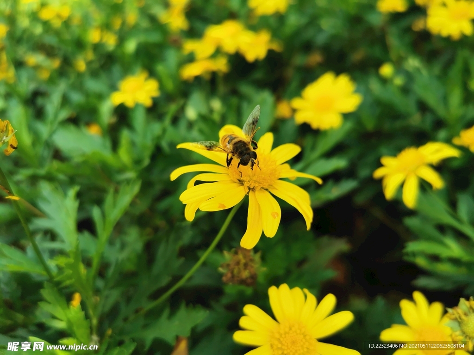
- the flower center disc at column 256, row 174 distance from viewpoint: 0.138 meters
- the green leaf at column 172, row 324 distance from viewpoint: 0.150 meters
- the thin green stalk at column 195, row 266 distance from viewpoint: 0.138 meters
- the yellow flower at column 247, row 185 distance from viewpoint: 0.136 meters
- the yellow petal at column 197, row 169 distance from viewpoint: 0.140 meters
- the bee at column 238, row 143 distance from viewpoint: 0.139 meters
